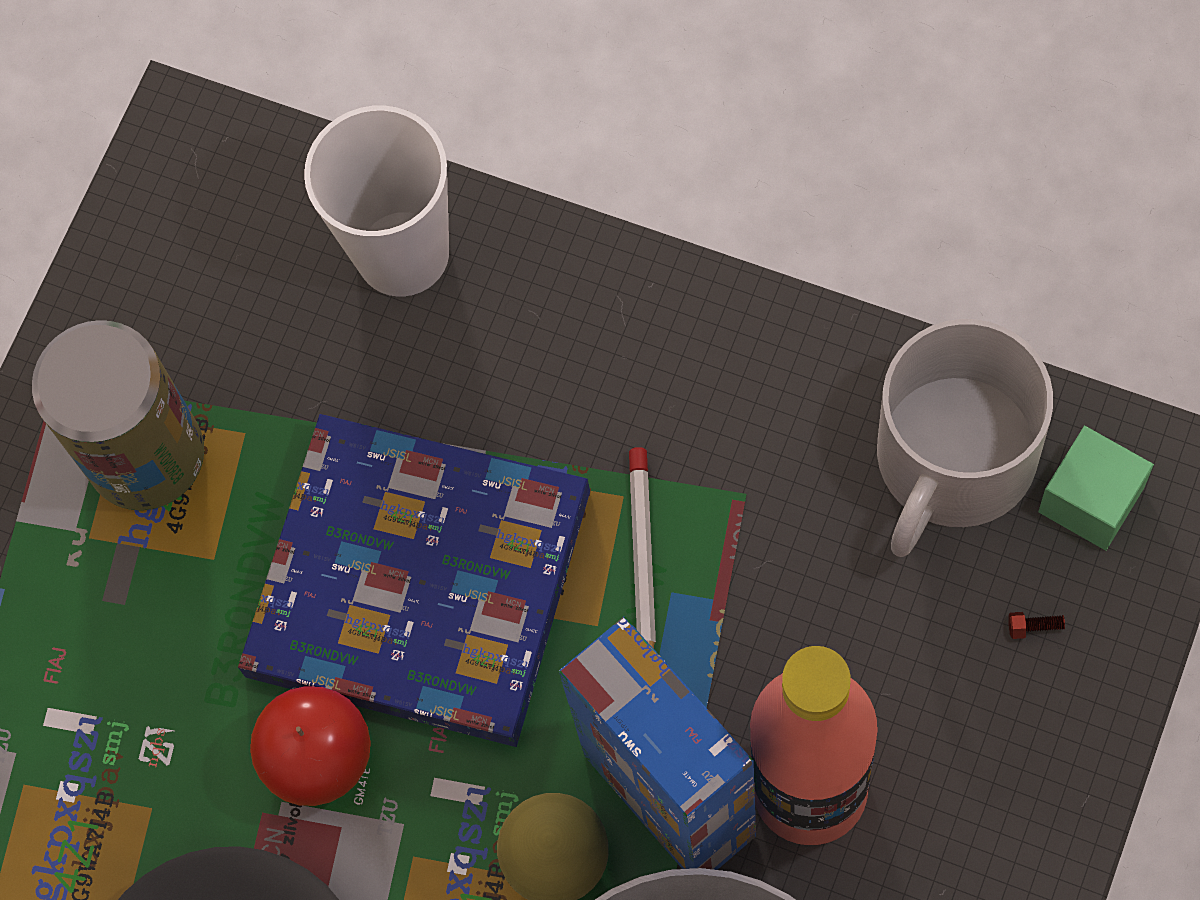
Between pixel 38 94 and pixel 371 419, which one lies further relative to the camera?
pixel 38 94

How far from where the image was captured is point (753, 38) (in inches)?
101.12

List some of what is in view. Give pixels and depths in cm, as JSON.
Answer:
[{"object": "cup", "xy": [383, 191], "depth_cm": 151.3}, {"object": "pencil", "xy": [642, 544], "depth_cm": 145.8}]

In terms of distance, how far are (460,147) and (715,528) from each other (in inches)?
45.13

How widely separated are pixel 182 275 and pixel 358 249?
140 millimetres

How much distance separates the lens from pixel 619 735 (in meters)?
1.249

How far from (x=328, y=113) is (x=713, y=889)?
137.4 cm

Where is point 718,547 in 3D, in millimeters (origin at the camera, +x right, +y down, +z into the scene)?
(64, 52, 1464)

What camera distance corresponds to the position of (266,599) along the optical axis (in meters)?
1.446

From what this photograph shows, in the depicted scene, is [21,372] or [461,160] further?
[461,160]

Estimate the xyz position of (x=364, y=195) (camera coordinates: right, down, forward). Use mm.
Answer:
(-130, -140, 1507)

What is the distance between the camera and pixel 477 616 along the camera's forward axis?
1.435 meters

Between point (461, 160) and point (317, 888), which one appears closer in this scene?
point (317, 888)

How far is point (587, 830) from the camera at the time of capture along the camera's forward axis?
53.91 inches

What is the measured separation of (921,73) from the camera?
8.353 ft

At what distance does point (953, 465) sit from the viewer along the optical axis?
1.468 metres

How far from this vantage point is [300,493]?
1.464m

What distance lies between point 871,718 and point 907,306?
122.7 centimetres
